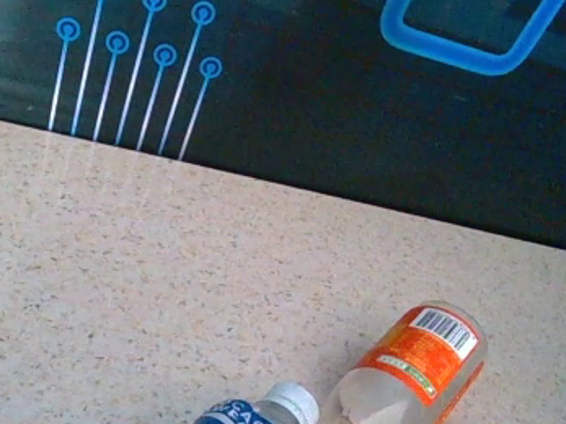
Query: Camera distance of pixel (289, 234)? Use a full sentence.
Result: In camera coordinates, pixel (289, 234) has a depth of 516 mm.
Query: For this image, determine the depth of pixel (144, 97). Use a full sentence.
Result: Measured from the camera, pixel (144, 97) is 502 mm away.
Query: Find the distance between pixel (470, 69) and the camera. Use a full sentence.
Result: The distance between the camera and pixel (470, 69) comes out to 541 mm.
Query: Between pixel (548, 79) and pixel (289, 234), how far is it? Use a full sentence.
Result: Pixel (548, 79) lies at a distance from pixel (289, 234) of about 251 mm.
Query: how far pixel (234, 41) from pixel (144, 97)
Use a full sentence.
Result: The vector from pixel (234, 41) to pixel (144, 97) has a length of 82 mm.
